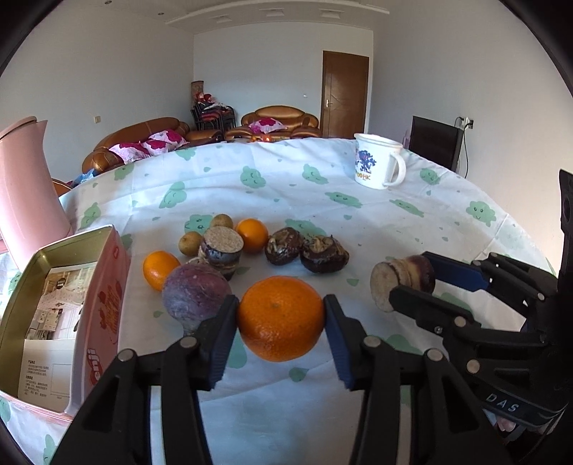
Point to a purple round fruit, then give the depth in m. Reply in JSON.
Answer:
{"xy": [195, 293], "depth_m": 0.127}

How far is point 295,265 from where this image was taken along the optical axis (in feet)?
0.69

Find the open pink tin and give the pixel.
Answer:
[72,304]

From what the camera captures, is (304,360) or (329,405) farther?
(304,360)

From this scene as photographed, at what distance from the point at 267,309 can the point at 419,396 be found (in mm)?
76

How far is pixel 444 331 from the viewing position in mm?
82

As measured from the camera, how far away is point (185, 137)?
2.90 m

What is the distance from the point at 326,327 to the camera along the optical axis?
104 millimetres

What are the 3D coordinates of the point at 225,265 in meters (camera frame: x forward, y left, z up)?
(0.179, 0.046, -0.018)

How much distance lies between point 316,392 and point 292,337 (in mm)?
57

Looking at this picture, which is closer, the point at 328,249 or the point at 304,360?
the point at 304,360

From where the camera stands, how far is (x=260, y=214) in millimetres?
290

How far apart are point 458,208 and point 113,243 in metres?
0.53

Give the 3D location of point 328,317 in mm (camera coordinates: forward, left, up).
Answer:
(101, -23, -35)

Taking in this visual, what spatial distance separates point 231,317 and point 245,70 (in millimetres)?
4591

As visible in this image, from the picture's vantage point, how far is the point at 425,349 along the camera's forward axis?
0.427 ft

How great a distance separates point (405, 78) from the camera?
1.94m

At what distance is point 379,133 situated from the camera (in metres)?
3.17

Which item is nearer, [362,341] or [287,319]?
[362,341]
